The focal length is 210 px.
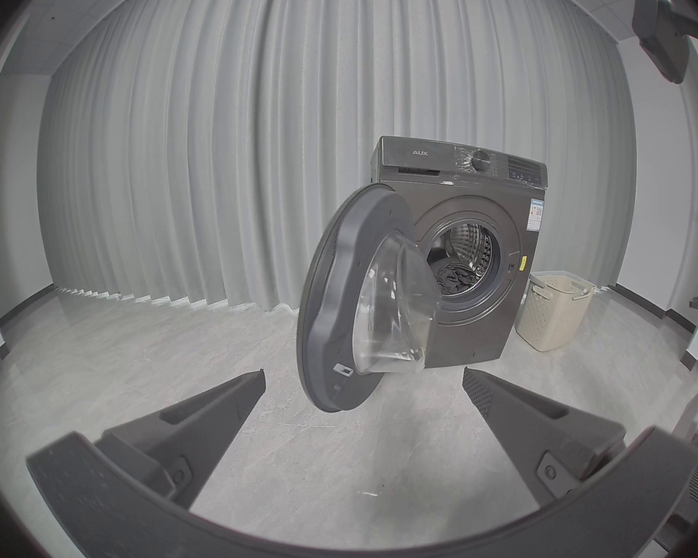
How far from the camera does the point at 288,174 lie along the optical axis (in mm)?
983

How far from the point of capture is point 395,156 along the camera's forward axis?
1.642 feet

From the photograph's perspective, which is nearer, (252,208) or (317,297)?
(317,297)

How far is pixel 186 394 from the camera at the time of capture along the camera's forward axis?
65.9cm

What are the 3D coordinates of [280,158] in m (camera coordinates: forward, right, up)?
(0.931, -0.346, 0.595)

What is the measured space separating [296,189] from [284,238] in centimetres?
27.0

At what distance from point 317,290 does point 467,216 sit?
0.550m

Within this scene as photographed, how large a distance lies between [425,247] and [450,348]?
0.438m

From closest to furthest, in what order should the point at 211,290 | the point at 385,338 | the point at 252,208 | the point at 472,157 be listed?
1. the point at 385,338
2. the point at 472,157
3. the point at 252,208
4. the point at 211,290

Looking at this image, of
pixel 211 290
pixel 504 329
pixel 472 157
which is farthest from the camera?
pixel 211 290

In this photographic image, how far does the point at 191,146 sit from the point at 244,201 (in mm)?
468

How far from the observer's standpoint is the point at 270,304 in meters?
1.254

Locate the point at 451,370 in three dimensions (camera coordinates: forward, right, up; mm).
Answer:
(800, 431, -396)

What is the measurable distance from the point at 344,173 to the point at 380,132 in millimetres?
281

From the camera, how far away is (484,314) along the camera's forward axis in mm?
699

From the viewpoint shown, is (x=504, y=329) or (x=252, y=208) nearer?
(x=504, y=329)

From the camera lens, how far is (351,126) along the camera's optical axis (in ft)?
2.910

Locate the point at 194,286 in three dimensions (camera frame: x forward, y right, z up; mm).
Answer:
(1230, -1036, -64)

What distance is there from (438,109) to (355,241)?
107.0 centimetres

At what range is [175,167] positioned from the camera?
0.912 meters

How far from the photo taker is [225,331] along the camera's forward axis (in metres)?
1.051

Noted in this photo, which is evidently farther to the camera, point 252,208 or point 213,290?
point 213,290

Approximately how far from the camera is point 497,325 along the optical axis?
0.720m
